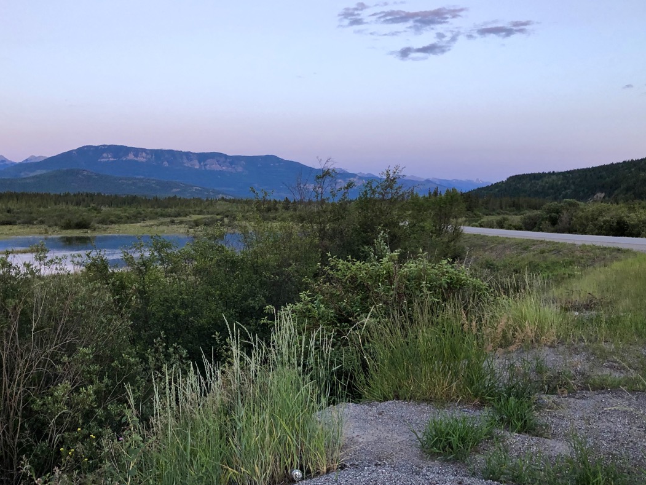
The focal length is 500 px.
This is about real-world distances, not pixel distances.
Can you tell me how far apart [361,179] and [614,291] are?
8.92 meters

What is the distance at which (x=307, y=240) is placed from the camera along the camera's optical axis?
40.2 feet

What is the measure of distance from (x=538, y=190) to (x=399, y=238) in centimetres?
6472

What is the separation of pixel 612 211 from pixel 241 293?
77.4 feet

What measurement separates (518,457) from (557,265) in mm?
13966

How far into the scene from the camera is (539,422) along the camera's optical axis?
4232 mm

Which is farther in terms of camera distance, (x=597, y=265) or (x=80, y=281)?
(x=597, y=265)

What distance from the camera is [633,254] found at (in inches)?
582

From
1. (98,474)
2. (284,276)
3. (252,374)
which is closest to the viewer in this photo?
(98,474)

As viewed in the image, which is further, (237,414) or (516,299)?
(516,299)

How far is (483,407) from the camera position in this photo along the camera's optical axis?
15.2ft

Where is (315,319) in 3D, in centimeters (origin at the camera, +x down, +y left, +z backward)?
(111, 11, -717)

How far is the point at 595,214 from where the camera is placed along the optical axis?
87.3 feet

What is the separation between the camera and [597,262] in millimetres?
15276

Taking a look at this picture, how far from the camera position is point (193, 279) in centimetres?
940

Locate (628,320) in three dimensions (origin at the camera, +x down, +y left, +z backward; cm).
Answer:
(110, -430, -726)

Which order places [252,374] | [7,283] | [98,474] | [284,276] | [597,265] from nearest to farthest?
1. [98,474]
2. [252,374]
3. [7,283]
4. [284,276]
5. [597,265]

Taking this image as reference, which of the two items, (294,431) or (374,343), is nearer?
(294,431)

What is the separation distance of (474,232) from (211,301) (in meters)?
20.8

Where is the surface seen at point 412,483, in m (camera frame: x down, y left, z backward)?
(1.46, -0.54, -3.06)

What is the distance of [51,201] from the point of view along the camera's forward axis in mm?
66270

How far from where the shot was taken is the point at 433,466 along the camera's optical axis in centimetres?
338

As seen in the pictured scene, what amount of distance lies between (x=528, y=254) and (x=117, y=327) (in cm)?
1657
